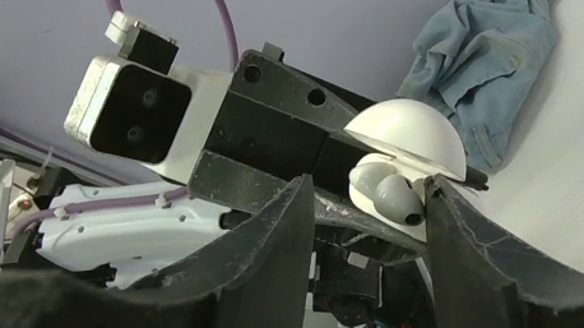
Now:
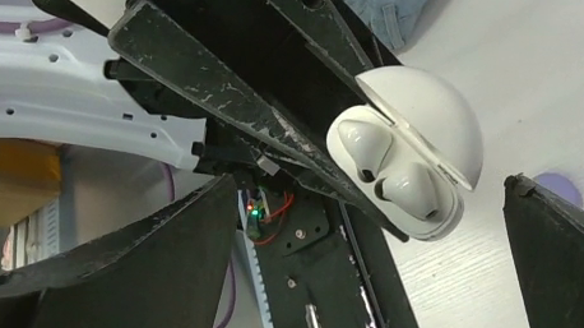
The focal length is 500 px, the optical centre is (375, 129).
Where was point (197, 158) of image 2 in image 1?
[311, 295]
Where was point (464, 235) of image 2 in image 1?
out of view
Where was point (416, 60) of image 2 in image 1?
[515, 175]
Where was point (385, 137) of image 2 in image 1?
moved
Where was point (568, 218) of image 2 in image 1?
on the gripper
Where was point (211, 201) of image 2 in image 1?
on the gripper
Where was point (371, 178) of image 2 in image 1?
moved
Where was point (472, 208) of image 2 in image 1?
out of view
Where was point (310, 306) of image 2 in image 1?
out of view
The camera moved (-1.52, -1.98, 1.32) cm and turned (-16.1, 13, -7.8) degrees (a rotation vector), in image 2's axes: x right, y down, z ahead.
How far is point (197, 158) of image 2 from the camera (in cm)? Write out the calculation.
In image 1: (311, 295)
Lens distortion: small
Without the rotation = (311, 295) rotated by (16.1, -13, 7.8) degrees = (183, 136)
Parallax in y = 136 − 158 = -22 px
Pixels from centre = 136 − 129 = 7 px
Depth = (focal length × move down − pixels from centre × move ahead) / parallax = (500 × (-1.98) − 7 × 1.32) / (-22) = (-990 − 9.24) / (-22) = -999.24 / (-22) = 45.4 cm
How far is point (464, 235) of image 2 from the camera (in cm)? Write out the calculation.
In image 1: out of view, so can't triangulate
Depth ≈ 47.3 cm
